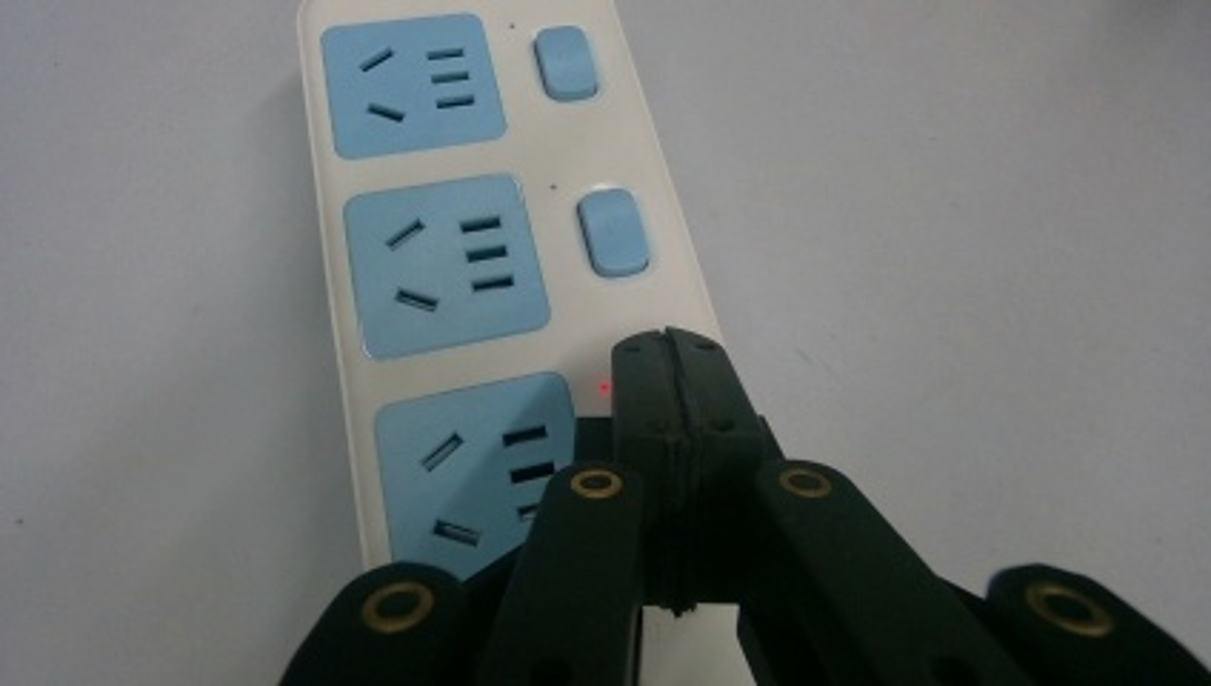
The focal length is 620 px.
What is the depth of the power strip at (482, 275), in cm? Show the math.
Actual span ≈ 7.2 cm
Edge pixels: (328, 296), (693, 247)
Span in the image = √((693 - 328)² + (296 - 247)²) = 368 px
Distance from the camera = focal length × actual span / span in the image = 620 × 7.2 / 368 = 12.1 cm
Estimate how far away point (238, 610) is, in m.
0.123
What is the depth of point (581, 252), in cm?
12.5
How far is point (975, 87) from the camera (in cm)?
18.6
